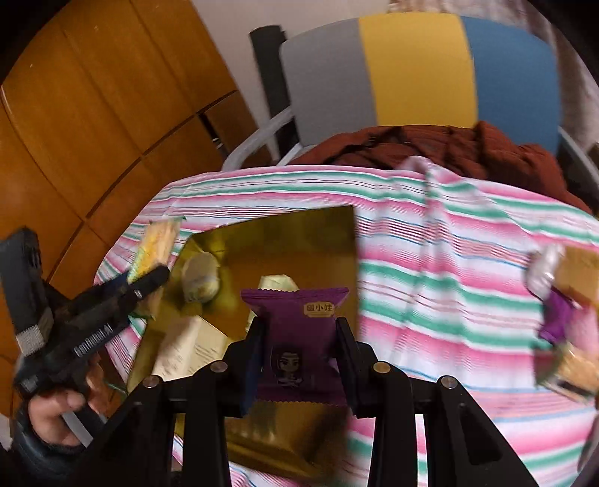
How much distance separates the camera from the soft purple sachet at pixel (300,337)? Roughly is fine. -> 10 cm
Can you tell if pixel (374,257) is more than 20 cm away from the camera? Yes or no? -> yes
Estimate, in the real 3D scene, the distance from pixel (479,369) to the soft purple sachet at pixel (300,337). Roughly is fine. -> 19 cm
Of pixel (396,211) and pixel (229,258), which one is farther from the camera? -> pixel (229,258)
whats closer to the camera pixel (167,211) or pixel (319,277) -> pixel (319,277)
distance camera pixel (405,266)
Roughly is fine. -> 24 cm
distance from camera to pixel (479,369)? Roughly is fine. -> 15 cm
What's the distance between pixel (229,258) and pixel (396,211)? Roughly is fine. -> 26 cm
